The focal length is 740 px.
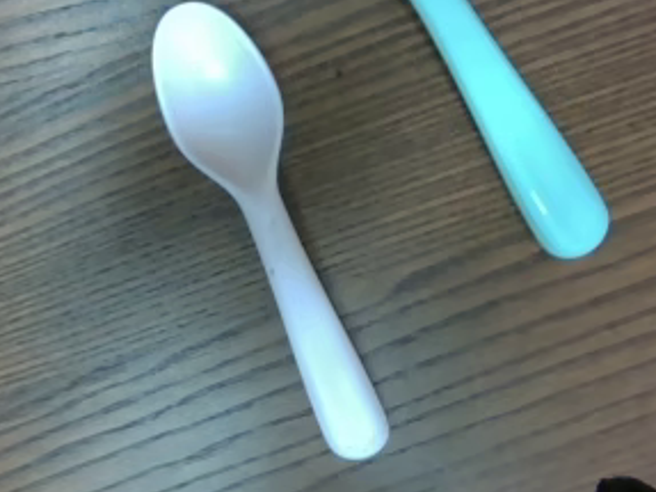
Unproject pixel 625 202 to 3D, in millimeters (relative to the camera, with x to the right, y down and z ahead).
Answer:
(92, -14, 247)

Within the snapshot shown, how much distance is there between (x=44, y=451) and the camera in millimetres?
246

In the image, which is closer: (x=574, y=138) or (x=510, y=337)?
(x=574, y=138)

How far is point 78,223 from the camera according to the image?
22.0 cm

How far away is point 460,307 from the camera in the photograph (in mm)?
251

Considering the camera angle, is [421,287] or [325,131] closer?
[325,131]

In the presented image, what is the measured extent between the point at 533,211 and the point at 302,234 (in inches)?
2.75

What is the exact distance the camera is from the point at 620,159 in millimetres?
242

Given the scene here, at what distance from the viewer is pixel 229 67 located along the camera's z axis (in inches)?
7.80

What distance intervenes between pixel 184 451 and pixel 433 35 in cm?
15.8

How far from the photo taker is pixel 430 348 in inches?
10.02

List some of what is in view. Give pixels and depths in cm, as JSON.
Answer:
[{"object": "white spoon", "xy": [270, 250], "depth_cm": 22.7}]

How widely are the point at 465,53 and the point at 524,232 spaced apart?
0.063m

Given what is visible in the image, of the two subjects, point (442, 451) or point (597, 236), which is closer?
point (597, 236)

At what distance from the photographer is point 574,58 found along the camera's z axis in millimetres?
228

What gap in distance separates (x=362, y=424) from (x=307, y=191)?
8.2 centimetres

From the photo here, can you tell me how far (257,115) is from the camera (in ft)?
0.675

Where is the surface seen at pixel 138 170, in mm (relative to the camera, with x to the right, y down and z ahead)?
(-57, -23, 218)
